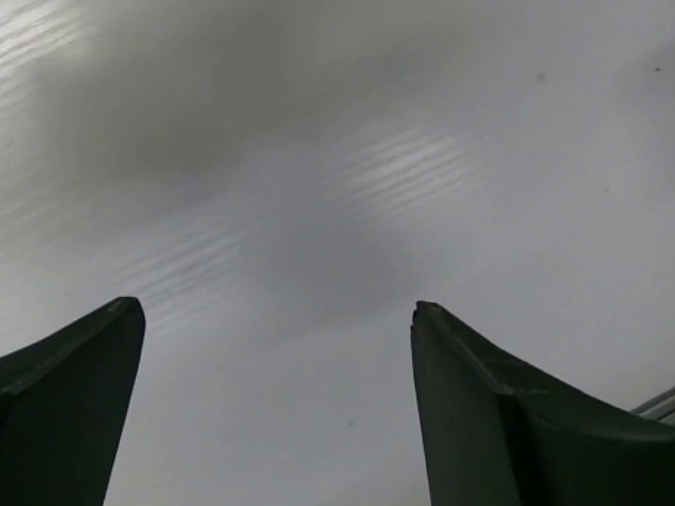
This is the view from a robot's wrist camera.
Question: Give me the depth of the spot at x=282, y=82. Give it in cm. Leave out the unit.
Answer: 18.7

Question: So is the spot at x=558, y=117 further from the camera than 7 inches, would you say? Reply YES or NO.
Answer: YES

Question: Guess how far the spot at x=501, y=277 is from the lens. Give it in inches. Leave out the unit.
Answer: 9.8

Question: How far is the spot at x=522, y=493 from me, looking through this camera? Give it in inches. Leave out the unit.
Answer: 2.9

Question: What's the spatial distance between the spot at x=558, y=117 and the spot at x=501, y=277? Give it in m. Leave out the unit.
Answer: 0.068

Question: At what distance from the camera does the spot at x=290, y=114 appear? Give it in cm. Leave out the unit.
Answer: 19.2

